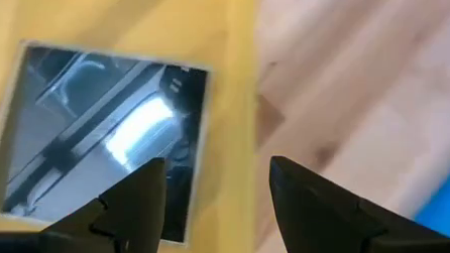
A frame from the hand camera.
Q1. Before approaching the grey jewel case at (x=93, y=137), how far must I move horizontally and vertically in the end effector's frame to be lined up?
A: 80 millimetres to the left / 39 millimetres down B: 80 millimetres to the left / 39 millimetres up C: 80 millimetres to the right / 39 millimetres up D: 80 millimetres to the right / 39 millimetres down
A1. A

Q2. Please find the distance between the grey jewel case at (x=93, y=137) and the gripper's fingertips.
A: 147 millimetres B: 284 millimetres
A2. A

